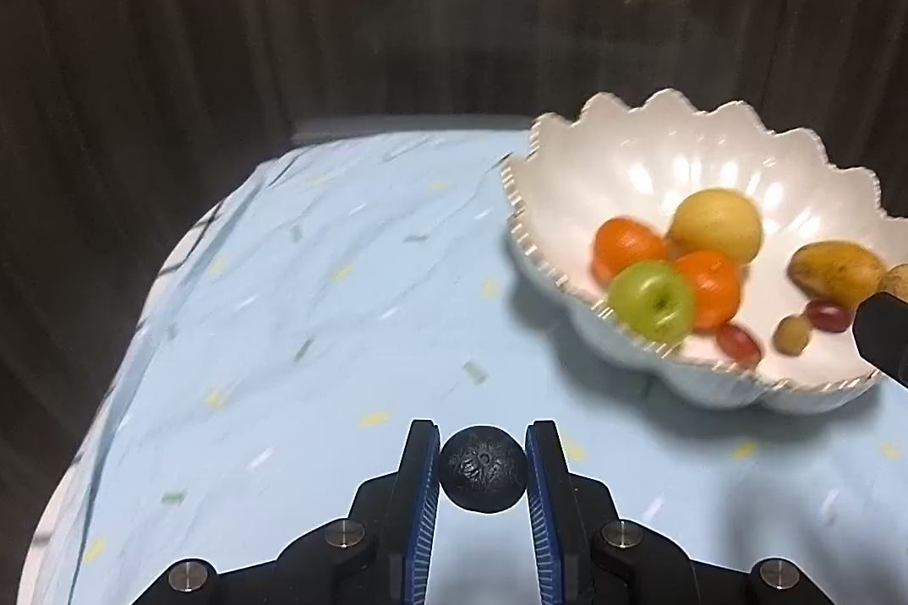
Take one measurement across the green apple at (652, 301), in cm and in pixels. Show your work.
True size: about 4.8 cm
Endpoints: (619, 272), (689, 333)
Apparent size = sqrt((689 - 619)^2 + (333 - 272)^2) = 93 px
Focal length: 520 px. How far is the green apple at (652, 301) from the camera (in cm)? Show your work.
Distance = focal length * true size / apparent size = 520 * 4.8 / 93 = 26.8 cm
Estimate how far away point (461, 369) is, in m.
0.280
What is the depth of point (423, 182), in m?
0.401
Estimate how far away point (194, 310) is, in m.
0.304
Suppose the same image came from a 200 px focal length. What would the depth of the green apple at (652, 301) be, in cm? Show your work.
Distance = focal length * true size / apparent size = 200 * 4.8 / 93 = 10.3 cm
